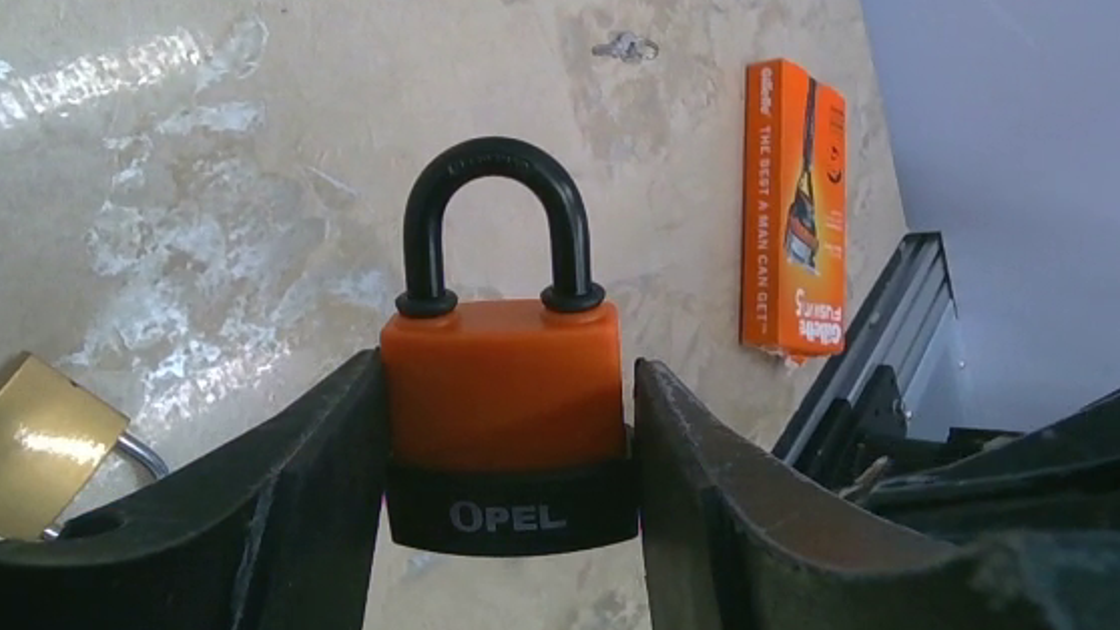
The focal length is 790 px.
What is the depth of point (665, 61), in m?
0.421
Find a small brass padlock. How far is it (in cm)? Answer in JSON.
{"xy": [23, 444], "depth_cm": 18.5}
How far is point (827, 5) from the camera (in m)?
0.595
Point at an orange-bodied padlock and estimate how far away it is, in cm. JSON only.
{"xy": [502, 384], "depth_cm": 13.1}
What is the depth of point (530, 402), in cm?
13.1
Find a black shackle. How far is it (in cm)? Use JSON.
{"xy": [496, 219], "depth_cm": 32.3}
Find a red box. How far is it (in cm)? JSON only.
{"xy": [795, 207], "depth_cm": 48.2}
